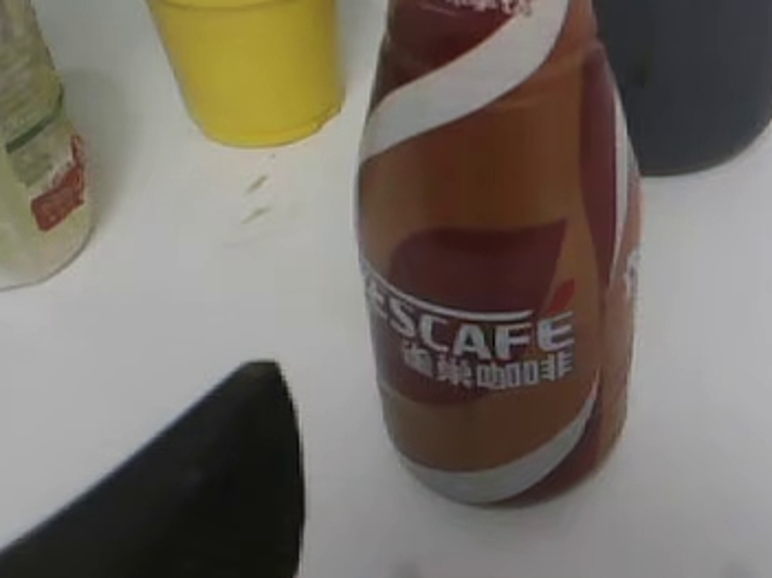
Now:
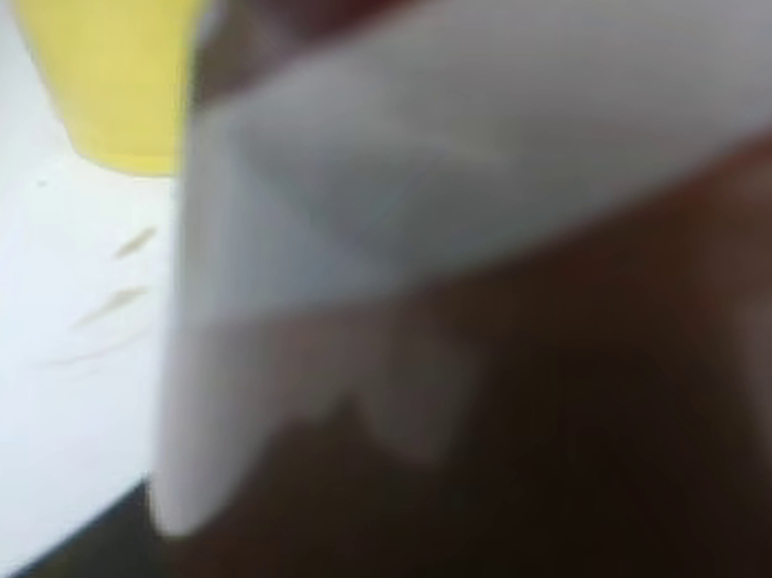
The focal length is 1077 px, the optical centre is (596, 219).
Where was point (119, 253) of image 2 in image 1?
[248, 191]
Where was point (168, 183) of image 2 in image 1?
[271, 150]
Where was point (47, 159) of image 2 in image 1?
[187, 143]
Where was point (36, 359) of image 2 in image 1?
[218, 246]
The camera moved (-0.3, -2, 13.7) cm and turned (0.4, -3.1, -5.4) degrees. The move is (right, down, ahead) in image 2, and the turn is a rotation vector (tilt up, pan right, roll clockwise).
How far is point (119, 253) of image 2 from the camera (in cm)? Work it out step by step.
In image 1: (248, 191)
Lens distortion: small
With the camera's turn undone = (248, 191) rotated by (-0.4, 3.1, 5.4) degrees = (315, 170)
Disparity in x = 315 - 119 = 196 px
Pixels from centre = 315 - 596 = -281 px
Depth = (focal length × move right - pixels from centre × move ahead) / disparity = (1077 × (-0.3) - (-281) × 13.7) / 196 = (-323.1 - (-3849.7)) / 196 = 3526.6 / 196 = 18.0 cm
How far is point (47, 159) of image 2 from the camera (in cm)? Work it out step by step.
In image 1: (187, 143)
Lens distortion: small
With the camera's turn undone = (187, 143) rotated by (-0.4, 3.1, 5.4) degrees = (261, 117)
Disparity in x = 261 - 47 = 214 px
Pixels from centre = 261 - 596 = -335 px
Depth = (focal length × move right - pixels from centre × move ahead) / disparity = (1077 × (-0.3) - (-335) × 13.7) / 214 = (-323.1 - (-4589.5)) / 214 = 4266.4 / 214 = 19.9 cm
